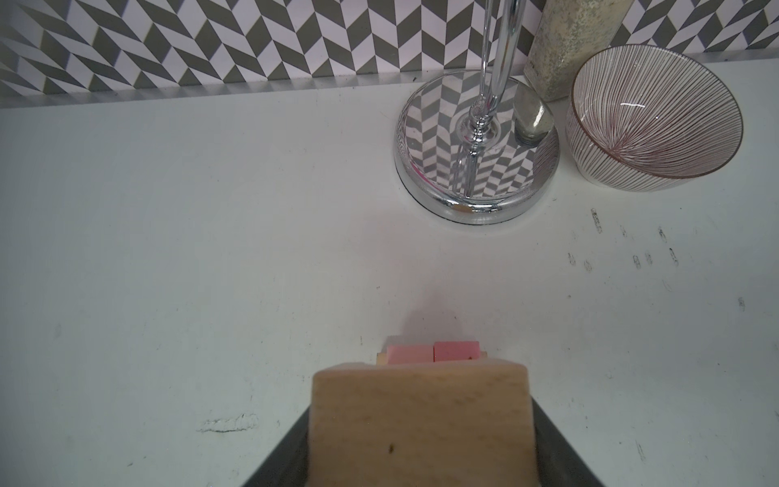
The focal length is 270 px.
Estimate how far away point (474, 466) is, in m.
0.07
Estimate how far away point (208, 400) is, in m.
0.19
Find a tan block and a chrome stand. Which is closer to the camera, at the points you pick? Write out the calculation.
Tan block: pixel (421, 413), depth ≈ 6.9 cm
Chrome stand: pixel (476, 147), depth ≈ 23.7 cm
Depths: 6.9 < 23.7
Closer: tan block
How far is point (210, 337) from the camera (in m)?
0.20
